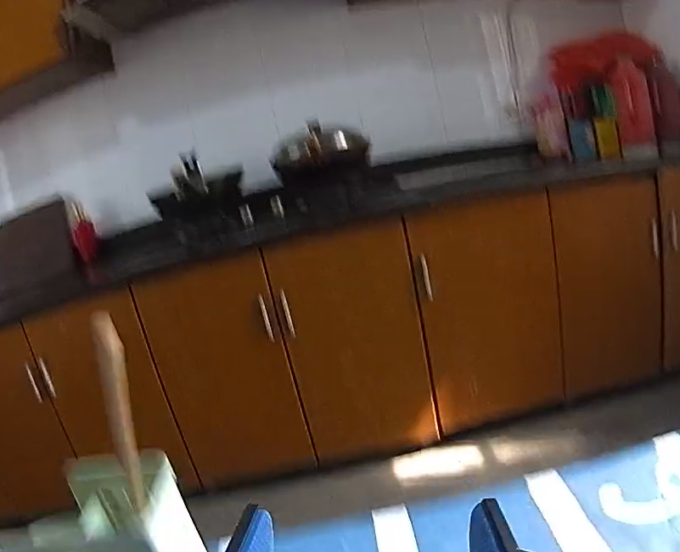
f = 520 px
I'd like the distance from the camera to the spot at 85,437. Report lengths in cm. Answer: 144.1cm
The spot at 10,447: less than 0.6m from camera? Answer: No
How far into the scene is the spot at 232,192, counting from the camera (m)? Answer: 1.586m
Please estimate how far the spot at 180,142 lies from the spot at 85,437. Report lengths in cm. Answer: 107.7cm
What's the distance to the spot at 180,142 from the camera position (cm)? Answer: 184.0cm
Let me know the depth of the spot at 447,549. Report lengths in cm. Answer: 34.4cm
